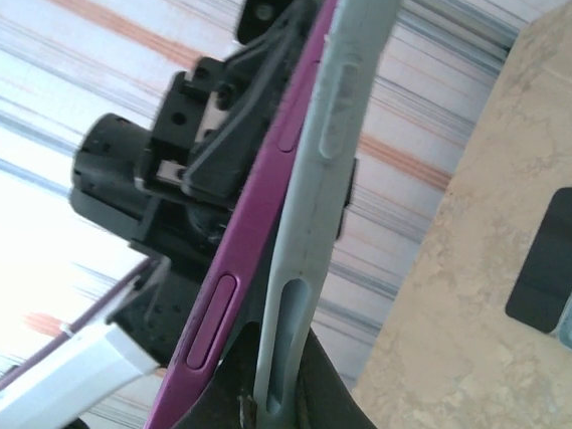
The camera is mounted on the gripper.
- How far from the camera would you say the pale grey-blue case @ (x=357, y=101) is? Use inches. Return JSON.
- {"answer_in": 2.5}
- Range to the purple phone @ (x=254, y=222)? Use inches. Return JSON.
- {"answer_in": 3.2}
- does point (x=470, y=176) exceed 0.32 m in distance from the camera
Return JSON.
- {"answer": true}
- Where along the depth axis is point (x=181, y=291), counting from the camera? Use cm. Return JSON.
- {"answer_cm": 26.1}
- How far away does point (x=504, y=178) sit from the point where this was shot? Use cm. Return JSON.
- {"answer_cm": 53.3}
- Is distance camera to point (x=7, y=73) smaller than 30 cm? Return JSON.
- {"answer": false}
